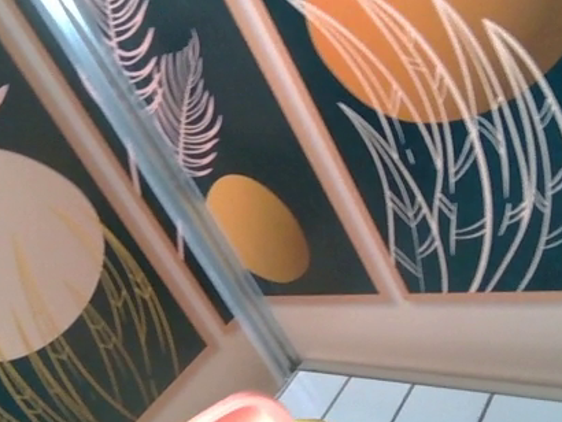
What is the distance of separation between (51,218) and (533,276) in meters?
0.551

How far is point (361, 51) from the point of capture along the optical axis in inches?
20.27

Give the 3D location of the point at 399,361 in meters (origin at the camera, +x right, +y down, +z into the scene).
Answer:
(0.158, 0.201, 0.725)

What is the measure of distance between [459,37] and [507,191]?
145 mm

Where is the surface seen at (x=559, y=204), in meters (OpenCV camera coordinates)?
(0.240, -0.004, 0.490)

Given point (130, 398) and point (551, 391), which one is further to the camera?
point (130, 398)

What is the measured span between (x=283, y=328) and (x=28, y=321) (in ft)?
1.279

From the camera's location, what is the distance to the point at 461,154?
516 millimetres

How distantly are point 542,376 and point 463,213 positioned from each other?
0.687 ft

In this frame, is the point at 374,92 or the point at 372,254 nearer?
the point at 374,92

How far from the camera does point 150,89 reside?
28.20 inches

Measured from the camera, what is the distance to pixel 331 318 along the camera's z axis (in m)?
0.770

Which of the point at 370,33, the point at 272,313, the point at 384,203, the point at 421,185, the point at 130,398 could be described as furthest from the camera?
the point at 272,313

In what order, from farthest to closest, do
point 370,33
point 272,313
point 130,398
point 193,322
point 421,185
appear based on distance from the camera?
point 272,313 > point 193,322 > point 130,398 > point 421,185 > point 370,33

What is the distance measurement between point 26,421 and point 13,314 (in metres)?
0.129

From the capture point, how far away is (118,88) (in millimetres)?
730

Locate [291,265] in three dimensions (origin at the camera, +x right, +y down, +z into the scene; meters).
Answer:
(0.013, 0.076, 0.755)

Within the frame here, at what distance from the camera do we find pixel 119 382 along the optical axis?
69.2 centimetres

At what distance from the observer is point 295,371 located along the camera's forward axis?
828mm

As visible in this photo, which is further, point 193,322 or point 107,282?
point 193,322

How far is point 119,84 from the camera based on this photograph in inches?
28.67

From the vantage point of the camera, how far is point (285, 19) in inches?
21.28

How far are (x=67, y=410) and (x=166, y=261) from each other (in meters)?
0.241
